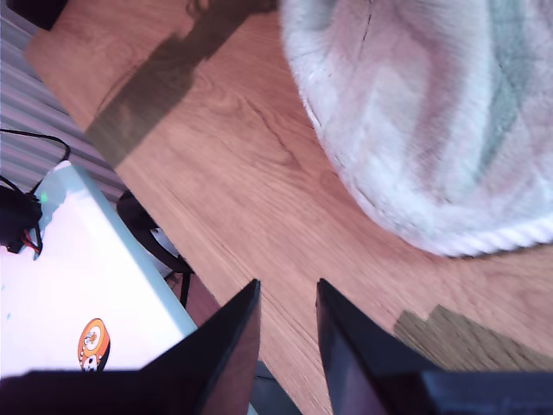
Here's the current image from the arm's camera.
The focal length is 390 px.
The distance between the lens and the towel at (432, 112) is 192 mm.
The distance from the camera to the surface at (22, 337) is 361 mm.
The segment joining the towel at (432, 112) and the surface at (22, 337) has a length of 391 mm.
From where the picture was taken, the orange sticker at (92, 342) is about 291 mm away.
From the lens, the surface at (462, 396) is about 53 mm away.
